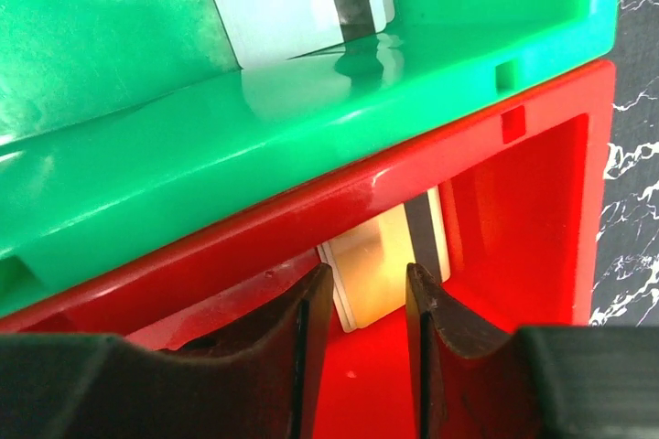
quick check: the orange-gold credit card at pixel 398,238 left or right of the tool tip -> Right
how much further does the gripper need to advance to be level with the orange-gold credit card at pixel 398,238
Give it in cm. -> ~2.7 centimeters
